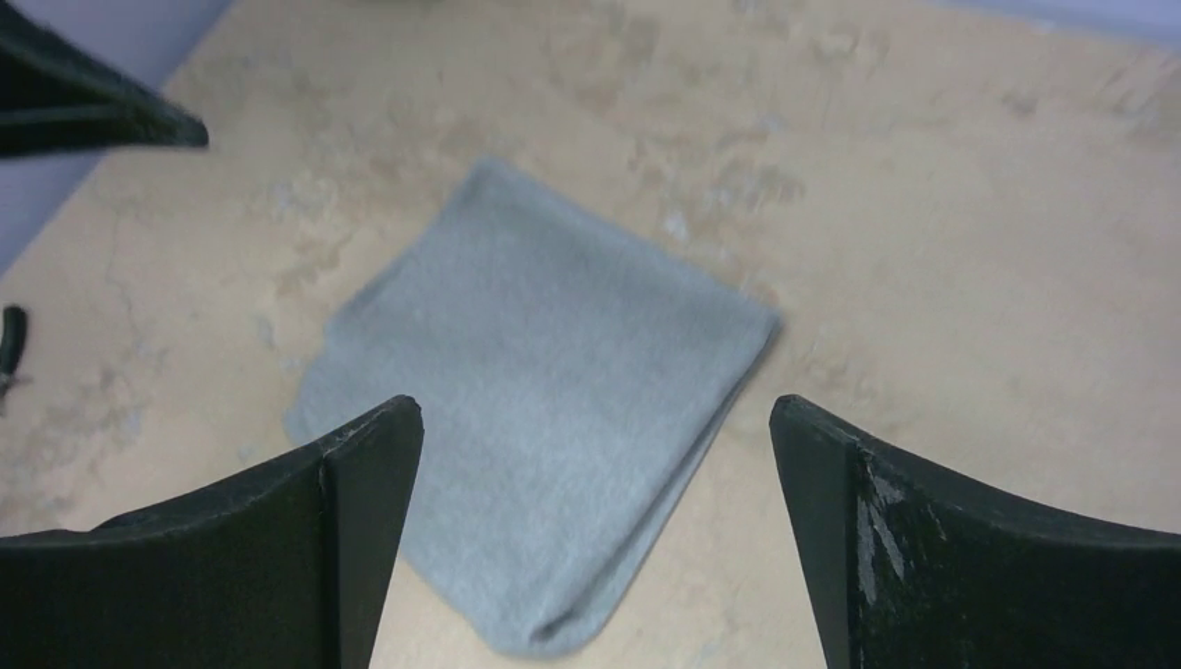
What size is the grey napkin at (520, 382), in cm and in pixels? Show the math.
Real size: about 25.7 cm
Opposite edges: (413, 566), (612, 226)
Size in the image = sqrt((612 - 413)^2 + (566 - 226)^2) = 394 px
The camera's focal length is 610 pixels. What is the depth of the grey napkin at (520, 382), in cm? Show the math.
Distance = focal length * real size / size in the image = 610 * 25.7 / 394 = 39.8 cm
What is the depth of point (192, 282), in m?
0.488
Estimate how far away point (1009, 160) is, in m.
0.382
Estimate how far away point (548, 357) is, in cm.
40.0
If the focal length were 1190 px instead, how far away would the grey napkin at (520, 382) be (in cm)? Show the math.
Distance = focal length * real size / size in the image = 1190 * 25.7 / 394 = 77.6 cm
